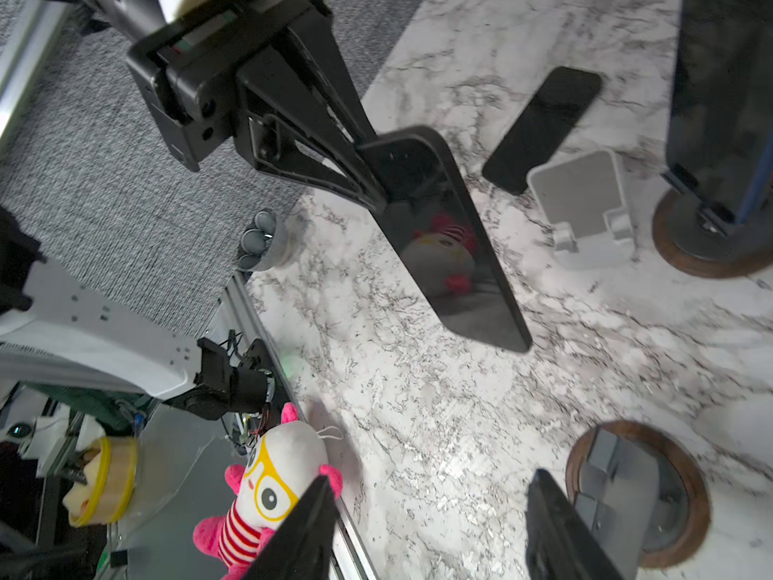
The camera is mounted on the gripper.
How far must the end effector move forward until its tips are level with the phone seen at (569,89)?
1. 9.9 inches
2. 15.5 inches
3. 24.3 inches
2
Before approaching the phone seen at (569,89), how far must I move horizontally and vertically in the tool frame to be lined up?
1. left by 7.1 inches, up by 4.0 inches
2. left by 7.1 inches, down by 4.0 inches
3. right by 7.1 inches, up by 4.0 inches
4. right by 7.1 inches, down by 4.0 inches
3
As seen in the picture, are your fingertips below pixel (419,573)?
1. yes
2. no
2
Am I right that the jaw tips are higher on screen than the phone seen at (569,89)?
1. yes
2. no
2
